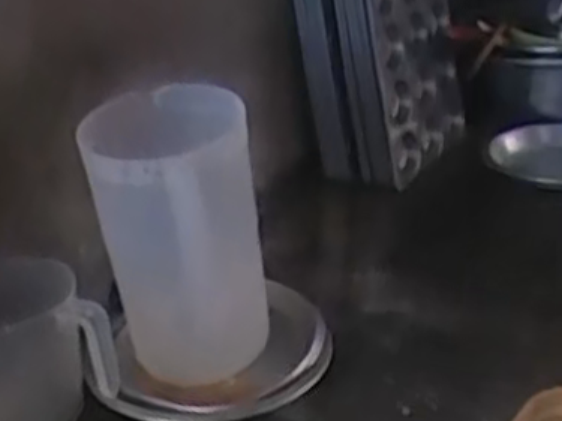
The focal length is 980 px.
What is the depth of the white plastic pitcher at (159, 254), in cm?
92.3
